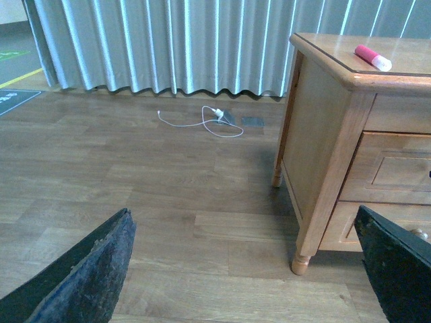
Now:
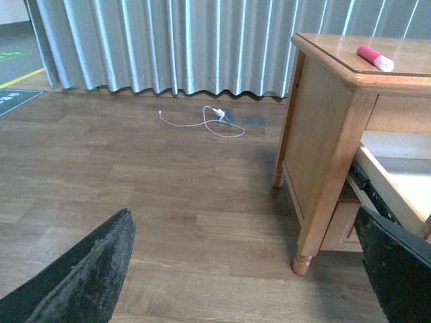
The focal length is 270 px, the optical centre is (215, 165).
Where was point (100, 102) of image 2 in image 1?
[98, 102]
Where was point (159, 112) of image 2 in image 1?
[158, 112]
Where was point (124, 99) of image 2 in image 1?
[123, 99]
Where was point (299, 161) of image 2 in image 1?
[297, 160]
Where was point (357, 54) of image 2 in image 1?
[355, 53]
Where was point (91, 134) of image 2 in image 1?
[90, 134]
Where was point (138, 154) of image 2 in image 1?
[137, 154]
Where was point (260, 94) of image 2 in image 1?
[258, 93]
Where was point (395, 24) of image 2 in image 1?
[394, 23]
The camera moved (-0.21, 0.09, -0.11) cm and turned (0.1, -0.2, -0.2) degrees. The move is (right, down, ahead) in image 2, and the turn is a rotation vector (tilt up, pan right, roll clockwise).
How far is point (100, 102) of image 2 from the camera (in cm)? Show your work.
Match in image 1: (98, 102)
Lens distortion: small
With the camera's turn undone = (98, 102) rotated by (-0.1, 0.2, 0.2) degrees = (99, 102)
Parallax in x = 99 − 100 = -1 px, too small to triangulate
Depth ≈ 158.0 cm
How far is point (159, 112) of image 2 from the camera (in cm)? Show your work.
Match in image 1: (158, 112)
Lens distortion: small
With the camera's turn undone = (158, 112) rotated by (-0.1, 0.2, 0.2) degrees = (159, 112)
Parallax in x = 159 − 159 = 0 px, too small to triangulate
Depth ≈ 150.8 cm
